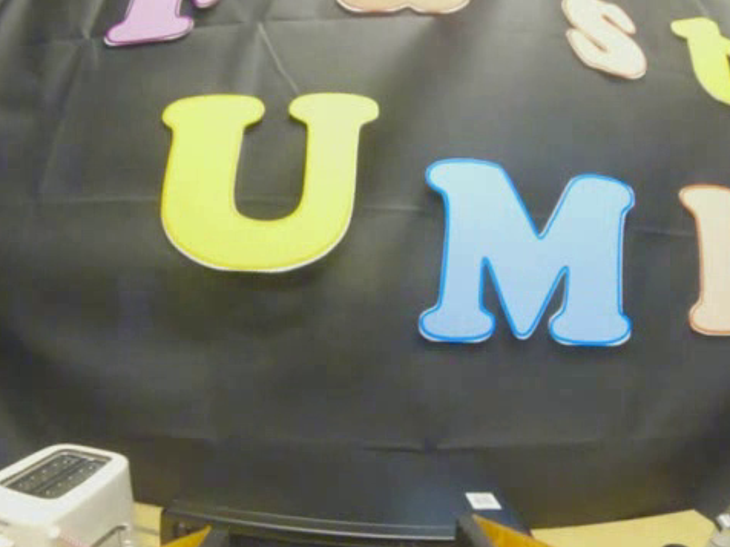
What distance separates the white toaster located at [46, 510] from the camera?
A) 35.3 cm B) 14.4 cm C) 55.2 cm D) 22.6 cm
A
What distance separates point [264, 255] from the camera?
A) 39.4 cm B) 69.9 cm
B
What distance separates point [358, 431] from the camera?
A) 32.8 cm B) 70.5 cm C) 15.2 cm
B
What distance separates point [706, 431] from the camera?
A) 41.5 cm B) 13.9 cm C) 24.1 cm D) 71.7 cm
D
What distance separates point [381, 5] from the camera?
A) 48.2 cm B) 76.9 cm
B
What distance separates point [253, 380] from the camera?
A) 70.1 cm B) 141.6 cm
A
